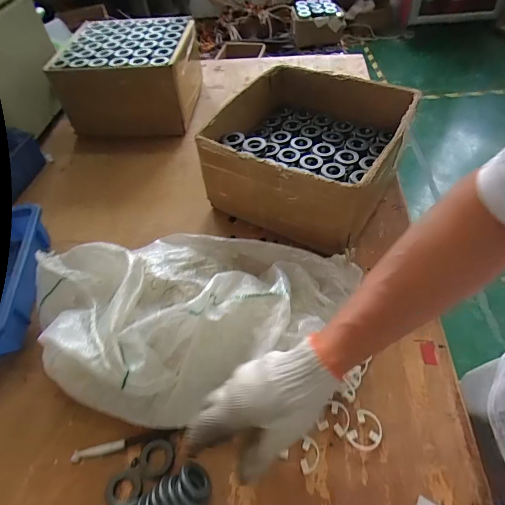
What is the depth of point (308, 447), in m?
0.446
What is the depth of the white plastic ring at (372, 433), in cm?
46.1
